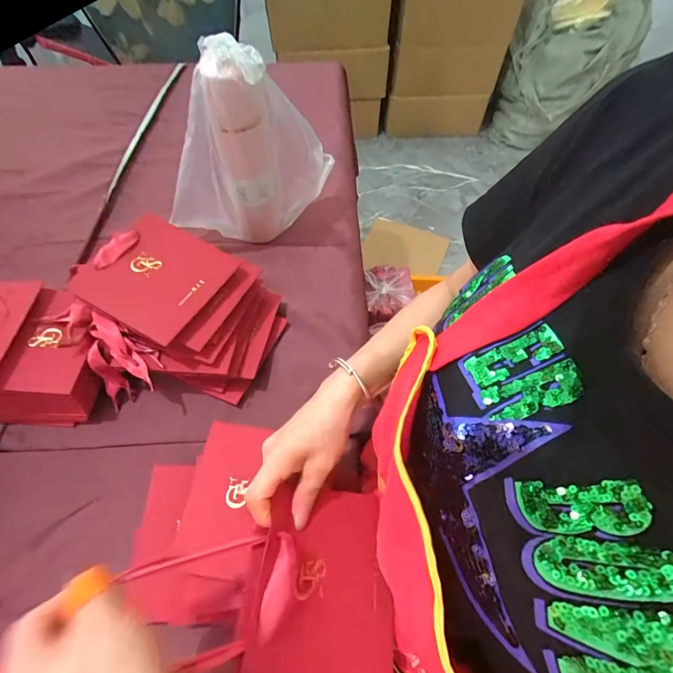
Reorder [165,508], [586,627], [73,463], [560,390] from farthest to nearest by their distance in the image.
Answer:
[73,463] > [165,508] > [560,390] > [586,627]

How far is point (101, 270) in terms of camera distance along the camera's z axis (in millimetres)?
408

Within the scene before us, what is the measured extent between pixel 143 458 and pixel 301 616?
26.5cm

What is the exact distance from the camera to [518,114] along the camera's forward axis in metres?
2.26

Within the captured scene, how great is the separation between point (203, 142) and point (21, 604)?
1.773 feet

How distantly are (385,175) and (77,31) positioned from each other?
1.79 meters

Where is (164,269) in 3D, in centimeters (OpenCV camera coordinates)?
(-20.3, -7.9, 42.5)

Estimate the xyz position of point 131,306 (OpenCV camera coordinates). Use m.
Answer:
(-0.232, -0.034, 0.406)

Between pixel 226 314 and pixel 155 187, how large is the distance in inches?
19.31

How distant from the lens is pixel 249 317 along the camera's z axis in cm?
47.0

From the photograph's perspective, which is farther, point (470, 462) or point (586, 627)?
point (470, 462)

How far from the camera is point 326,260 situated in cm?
60.4

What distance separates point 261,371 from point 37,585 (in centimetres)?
31.4

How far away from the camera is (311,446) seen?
0.969 feet

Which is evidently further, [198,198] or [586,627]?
[198,198]

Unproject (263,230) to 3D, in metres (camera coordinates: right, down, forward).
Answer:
(-0.123, -0.180, 0.610)

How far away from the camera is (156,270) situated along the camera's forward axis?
422 millimetres

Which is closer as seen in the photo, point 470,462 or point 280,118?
point 470,462

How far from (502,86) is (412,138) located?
593mm

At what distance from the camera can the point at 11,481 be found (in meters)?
0.42

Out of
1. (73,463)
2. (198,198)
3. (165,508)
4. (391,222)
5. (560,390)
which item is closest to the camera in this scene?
(560,390)

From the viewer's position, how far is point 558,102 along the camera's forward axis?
208.8cm

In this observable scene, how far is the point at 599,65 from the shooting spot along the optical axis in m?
2.02
